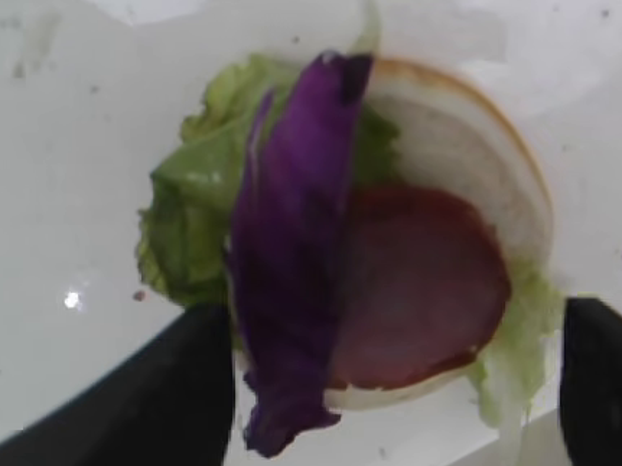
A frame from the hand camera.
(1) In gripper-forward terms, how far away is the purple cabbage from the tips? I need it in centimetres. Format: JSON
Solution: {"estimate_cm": 2.2}
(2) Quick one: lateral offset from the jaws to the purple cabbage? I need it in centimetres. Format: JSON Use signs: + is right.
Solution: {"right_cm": -2.0}
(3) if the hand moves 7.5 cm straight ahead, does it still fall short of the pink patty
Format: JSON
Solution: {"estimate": false}
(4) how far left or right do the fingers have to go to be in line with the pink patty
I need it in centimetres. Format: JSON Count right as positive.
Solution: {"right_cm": 0.4}
